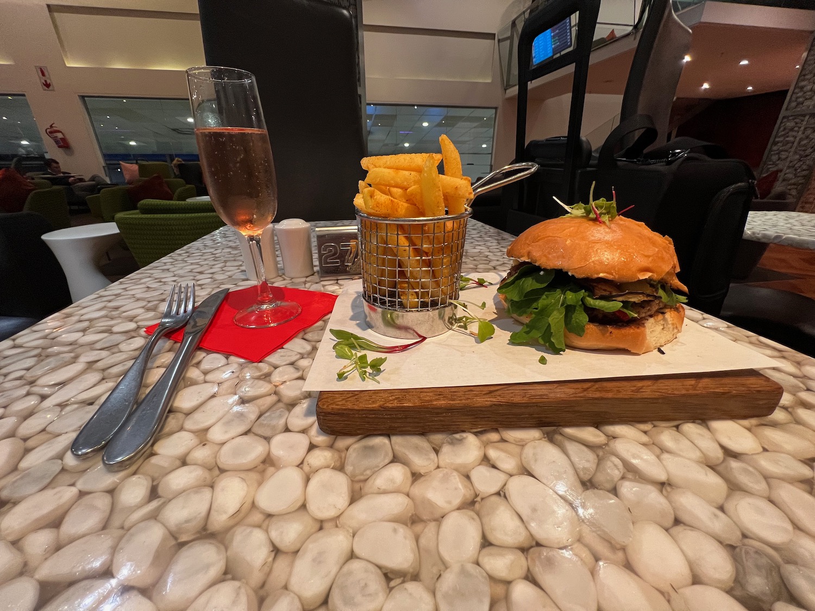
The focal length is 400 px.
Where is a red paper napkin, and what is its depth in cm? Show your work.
Position in the image: (258, 337)
Edges: (148, 332), (333, 304)
Apparent size = √((333 - 148)² + (332 - 304)²) = 187 px
Actual size ≈ 14.8 cm
Distance from the camera = focal length · actual size / apparent size = 400 · 14.8 / 187 = 31.7 cm
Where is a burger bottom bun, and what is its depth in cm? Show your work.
Position in the image: (626, 332)
Edges: (513, 317), (681, 329)
Apparent size = √((681 - 513)² + (329 - 317)²) = 168 px
Actual size ≈ 11.2 cm
Distance from the camera = focal length · actual size / apparent size = 400 · 11.2 / 168 = 26.7 cm
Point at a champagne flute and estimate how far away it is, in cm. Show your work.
Position in the image: (238, 171)
Edges: (216, 68), (272, 325)
Apparent size = √((272 - 216)² + (325 - 68)²) = 263 px
Actual size ≈ 20.7 cm
Distance from the camera = focal length · actual size / apparent size = 400 · 20.7 / 263 = 31.5 cm
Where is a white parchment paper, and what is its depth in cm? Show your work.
Position in the image: (513, 358)
Edges: (317, 351), (777, 364)
Apparent size = √((777 - 317)² + (364 - 351)²) = 460 px
Actual size ≈ 29.3 cm
Distance from the camera = focal length · actual size / apparent size = 400 · 29.3 / 460 = 25.5 cm
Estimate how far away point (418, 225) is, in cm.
25.4
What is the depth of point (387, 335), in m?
0.29
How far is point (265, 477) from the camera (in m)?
0.19
